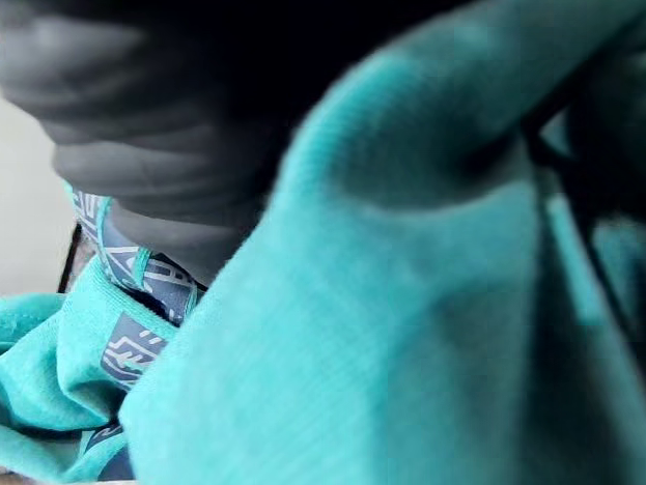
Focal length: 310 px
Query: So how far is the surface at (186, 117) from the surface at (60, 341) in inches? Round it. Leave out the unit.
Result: 3
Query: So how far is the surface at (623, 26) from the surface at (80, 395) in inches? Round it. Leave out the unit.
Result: 6
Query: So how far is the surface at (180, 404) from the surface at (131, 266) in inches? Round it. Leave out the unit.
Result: 2
